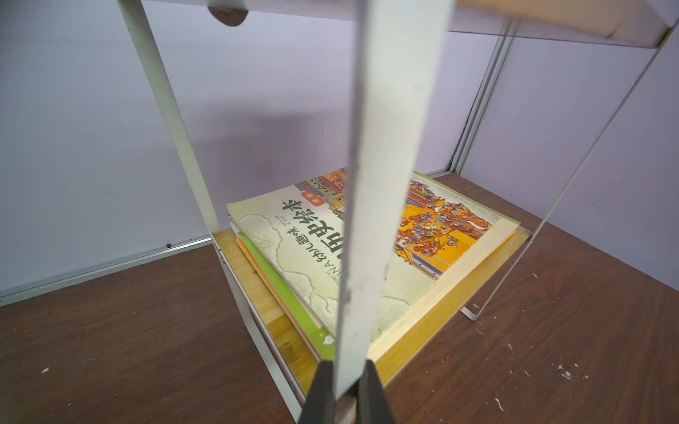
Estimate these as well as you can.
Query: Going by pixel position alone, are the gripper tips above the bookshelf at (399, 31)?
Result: No.
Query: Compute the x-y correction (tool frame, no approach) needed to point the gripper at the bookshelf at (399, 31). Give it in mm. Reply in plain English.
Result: The lateral and vertical move bringing the gripper in line with the bookshelf at (399, 31) is 8 millimeters right and 95 millimeters up.
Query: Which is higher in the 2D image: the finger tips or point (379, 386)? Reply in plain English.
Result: In the 2D image, the finger tips appear higher than point (379, 386).
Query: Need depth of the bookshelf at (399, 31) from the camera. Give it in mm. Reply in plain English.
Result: Along the camera's viewing axis, the bookshelf at (399, 31) is 33 millimeters out.
